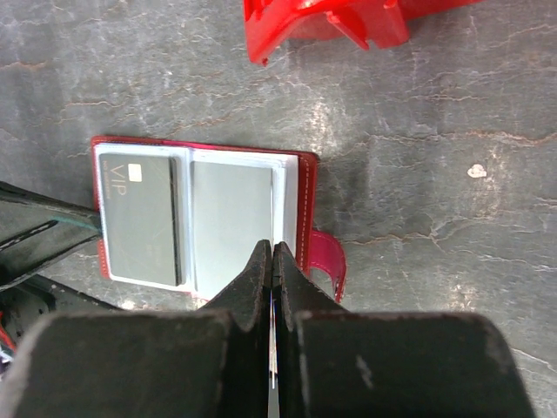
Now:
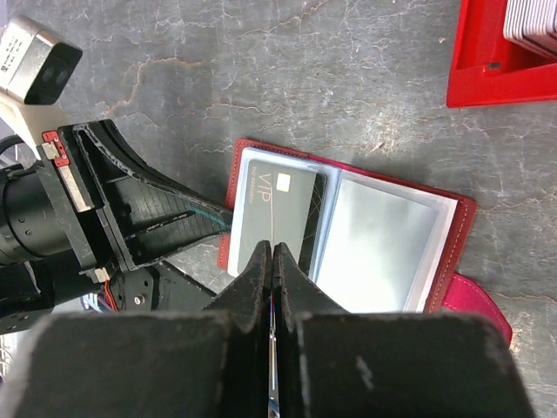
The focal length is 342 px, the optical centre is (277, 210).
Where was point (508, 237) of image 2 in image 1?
[349, 184]
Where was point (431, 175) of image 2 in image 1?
[272, 137]
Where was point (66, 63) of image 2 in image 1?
moved
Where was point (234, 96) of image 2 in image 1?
[83, 93]
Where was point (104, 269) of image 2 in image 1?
out of view
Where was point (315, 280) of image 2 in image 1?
[193, 267]
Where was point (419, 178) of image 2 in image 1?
[263, 142]
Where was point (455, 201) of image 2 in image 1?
[296, 159]
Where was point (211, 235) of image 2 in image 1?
[83, 243]
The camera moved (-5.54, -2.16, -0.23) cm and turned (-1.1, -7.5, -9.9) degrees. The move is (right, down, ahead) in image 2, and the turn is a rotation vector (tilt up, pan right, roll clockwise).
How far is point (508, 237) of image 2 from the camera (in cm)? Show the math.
Match in image 1: (349, 184)
Lens distortion: small
Corrected for the turn = (349, 184) rotated by (1.1, 7.5, 9.9) degrees = (401, 194)
Disparity in x = 401 − 508 = -107 px
Pixels from centre = 401 − 277 = 124 px
Depth = (focal length × move right − pixels from centre × move ahead) ÷ disparity = (342 × (-5.54) − 124 × (-0.23)) ÷ (-107) = (-1894.68 − (-28.52)) ÷ (-107) = -1866.16 ÷ (-107) = 17.4 cm
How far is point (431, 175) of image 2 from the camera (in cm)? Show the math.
Match in image 1: (272, 137)
Lens distortion: small
Corrected for the turn = (272, 137) rotated by (1.1, 7.5, 9.9) degrees = (330, 134)
Disparity in x = 330 − 431 = -101 px
Pixels from centre = 330 − 277 = 53 px
Depth = (focal length × move right − pixels from centre × move ahead) ÷ disparity = (342 × (-5.54) − 53 × (-0.23)) ÷ (-101) = (-1894.68 − (-12.19)) ÷ (-101) = -1882.49 ÷ (-101) = 18.6 cm
